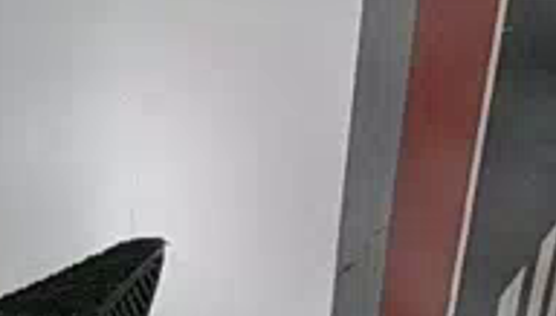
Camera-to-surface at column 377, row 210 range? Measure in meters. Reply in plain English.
Maybe 2.46 m.

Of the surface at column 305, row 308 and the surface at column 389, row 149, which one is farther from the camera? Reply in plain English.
Farther: the surface at column 389, row 149

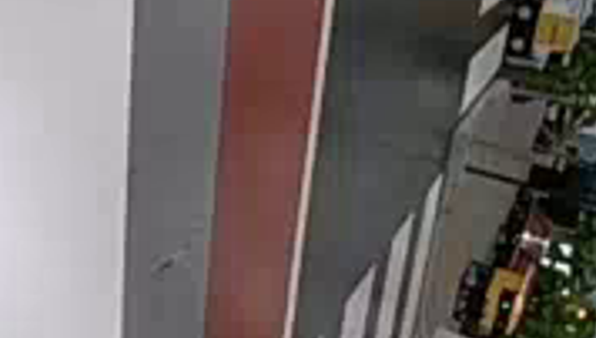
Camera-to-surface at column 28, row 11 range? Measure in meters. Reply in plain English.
Maybe 0.40 m.

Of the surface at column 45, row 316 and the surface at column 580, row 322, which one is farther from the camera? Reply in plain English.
Farther: the surface at column 580, row 322

